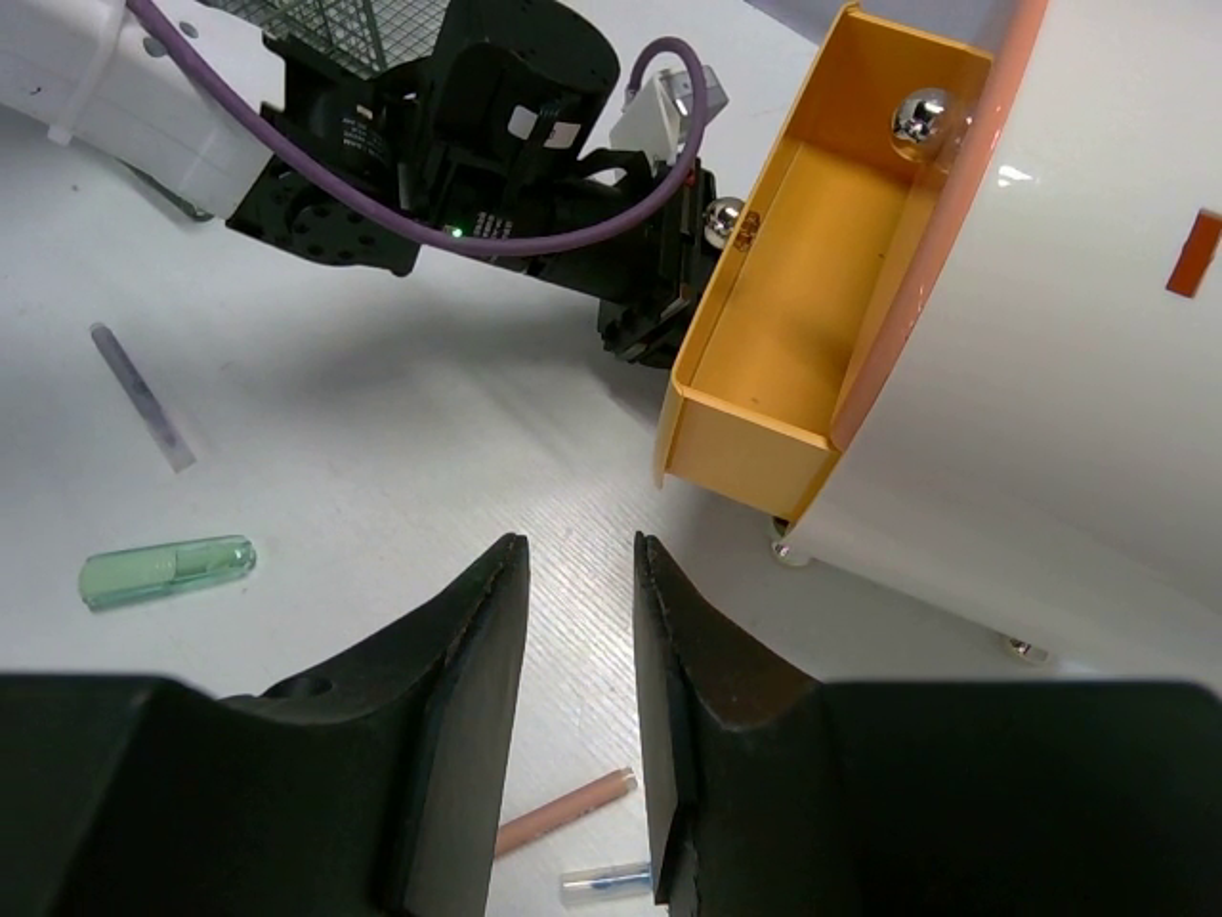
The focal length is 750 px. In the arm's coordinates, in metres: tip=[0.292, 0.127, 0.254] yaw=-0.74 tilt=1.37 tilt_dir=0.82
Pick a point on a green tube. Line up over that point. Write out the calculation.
Green tube: pixel (121, 577)
Going straight down, the gripper lands at: (586, 736)
Error right in the image ≈ -0.243 m
Error up in the image ≈ 0.073 m
Image right, in the arm's axes = (cos(yaw), sin(yaw)) = (cos(-0.74), sin(-0.74)) = (0.738, -0.674)
Image up, in the arm's axes = (-sin(yaw), cos(yaw)) = (0.674, 0.738)
Move = error right * image right + error up * image up = -0.243 * (0.738, -0.674) + 0.073 * (0.674, 0.738) = (-0.130, 0.218) m
Target = tip + move = (0.292, 0.127) + (-0.130, 0.218) = (0.162, 0.345) m
Distance to move = sqrt((-0.130)^2 + 0.218^2) = 0.254 m
Lined up before moving (within 0.02 m)? 0.254 >= 0.02, so no
